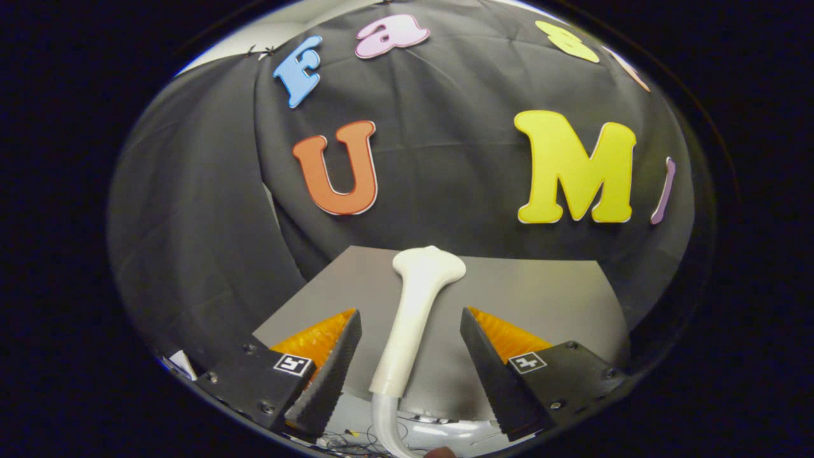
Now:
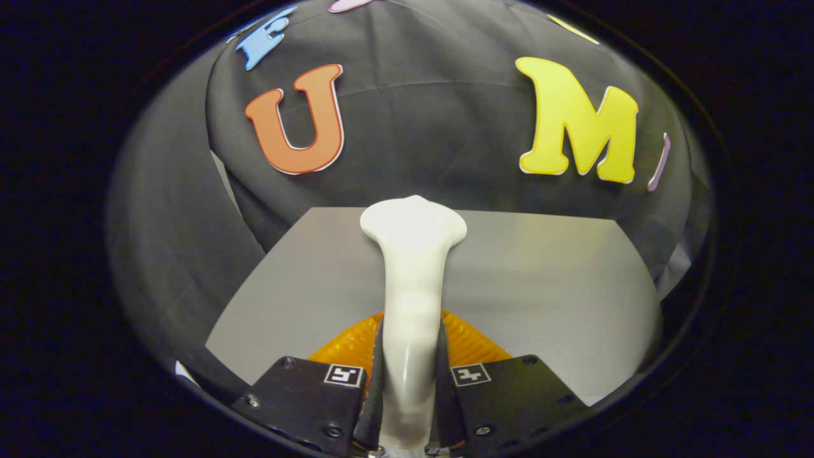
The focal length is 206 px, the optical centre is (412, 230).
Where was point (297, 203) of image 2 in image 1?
[336, 239]
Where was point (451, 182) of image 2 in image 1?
[462, 230]
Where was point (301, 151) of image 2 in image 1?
[342, 196]
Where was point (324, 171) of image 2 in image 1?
[360, 215]
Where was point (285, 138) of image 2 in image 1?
[328, 182]
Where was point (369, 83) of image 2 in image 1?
[397, 143]
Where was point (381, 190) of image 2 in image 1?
[406, 235]
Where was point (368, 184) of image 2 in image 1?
[396, 228]
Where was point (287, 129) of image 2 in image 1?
[330, 175]
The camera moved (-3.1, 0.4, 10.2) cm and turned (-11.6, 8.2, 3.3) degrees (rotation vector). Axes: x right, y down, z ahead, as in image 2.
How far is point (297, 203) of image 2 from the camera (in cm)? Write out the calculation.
Match in image 1: (336, 239)
Lens distortion: too large to triangulate
Depth by eye ≈ 48.8 cm
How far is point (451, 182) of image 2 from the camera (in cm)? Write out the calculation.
Match in image 1: (462, 230)
Lens distortion: too large to triangulate
Depth by eye ≈ 40.6 cm
